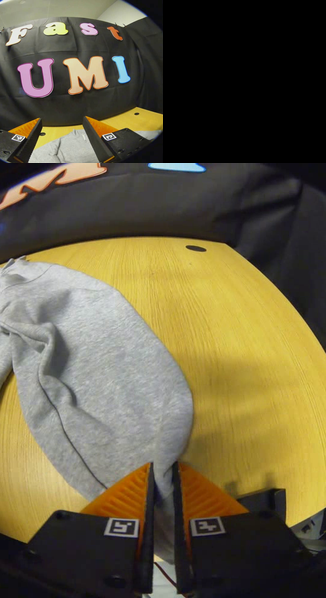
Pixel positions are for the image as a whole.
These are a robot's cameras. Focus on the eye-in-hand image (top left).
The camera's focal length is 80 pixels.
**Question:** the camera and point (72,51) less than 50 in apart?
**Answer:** Yes

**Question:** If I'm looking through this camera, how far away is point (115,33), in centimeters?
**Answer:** 72.7 cm

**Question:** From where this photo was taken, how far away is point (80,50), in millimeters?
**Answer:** 616 mm

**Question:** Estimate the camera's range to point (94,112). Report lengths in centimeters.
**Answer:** 62.9 cm

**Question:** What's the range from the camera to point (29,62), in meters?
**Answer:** 0.506 m

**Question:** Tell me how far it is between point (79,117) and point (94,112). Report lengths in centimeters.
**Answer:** 13.4 cm

